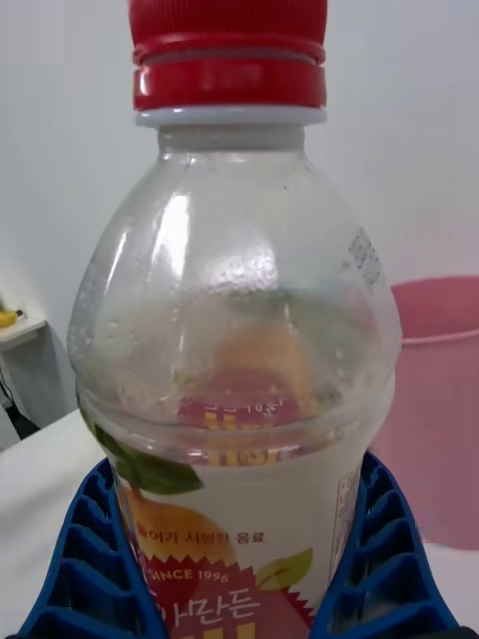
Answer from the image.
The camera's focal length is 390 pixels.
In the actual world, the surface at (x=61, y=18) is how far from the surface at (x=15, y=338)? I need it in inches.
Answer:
Roughly 50.8 inches.
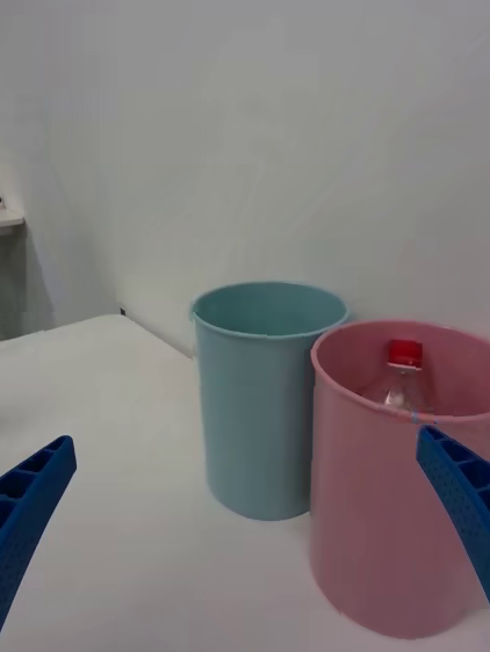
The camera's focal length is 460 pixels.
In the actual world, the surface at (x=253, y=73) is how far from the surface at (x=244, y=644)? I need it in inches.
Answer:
Roughly 23.2 inches.
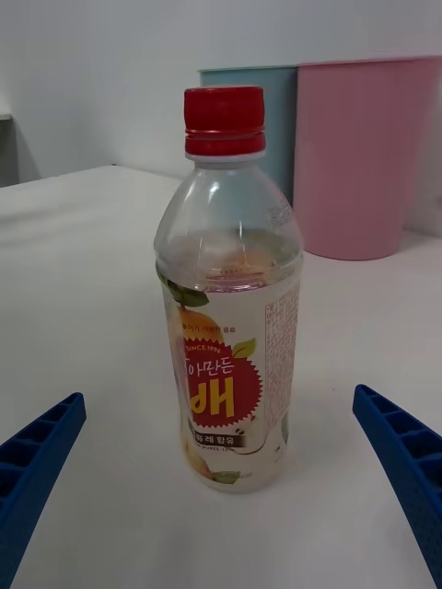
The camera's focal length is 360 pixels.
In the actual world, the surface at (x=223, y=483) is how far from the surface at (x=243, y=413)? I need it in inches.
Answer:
Roughly 2.3 inches.
